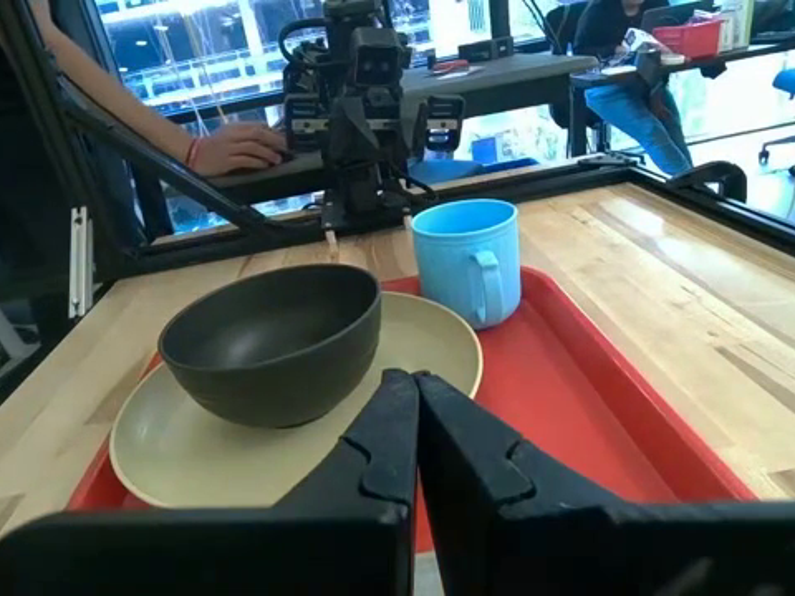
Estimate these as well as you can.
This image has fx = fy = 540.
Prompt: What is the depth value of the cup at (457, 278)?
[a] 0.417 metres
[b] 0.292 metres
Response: a

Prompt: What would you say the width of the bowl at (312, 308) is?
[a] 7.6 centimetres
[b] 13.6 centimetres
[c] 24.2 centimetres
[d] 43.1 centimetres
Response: b

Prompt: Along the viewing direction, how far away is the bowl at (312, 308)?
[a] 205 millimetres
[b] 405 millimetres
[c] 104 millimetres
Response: b

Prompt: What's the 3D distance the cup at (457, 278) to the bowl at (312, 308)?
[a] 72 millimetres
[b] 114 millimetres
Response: b

